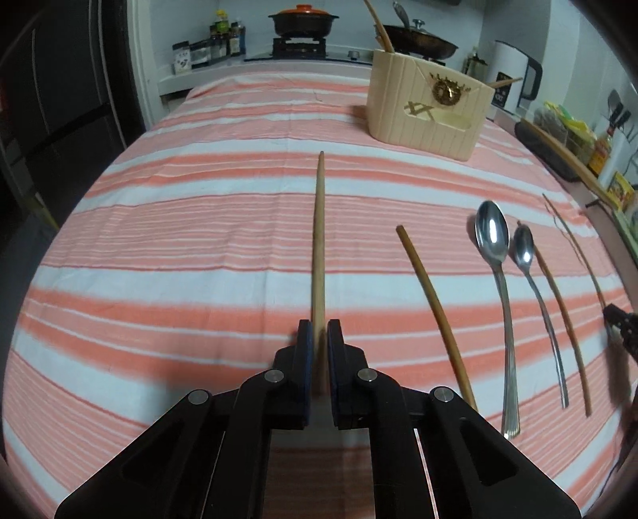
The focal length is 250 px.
**From where this photo was taken, how far away is the spot at pixel <304, 284>? Tell me briefly.**
Around 0.15 metres.

**Give the depth of the chopstick at pixel <319, 248> relative to the camera. Tell me briefly.**
0.17 metres, roughly.

**What's nearer the camera in this picture, the spot at pixel <266, 271> or the spot at pixel <397, 337>? Tell me briefly.**
The spot at pixel <397, 337> is nearer the lens.

**In terms of distance to the camera, which is greater: the spot at pixel <379, 350> or the spot at pixel <240, 112>? Tell me briefly.**
The spot at pixel <240, 112>, I'd say.

**distance from camera to the spot at pixel <245, 280>? Tell me briefly.**
Approximately 0.15 metres.

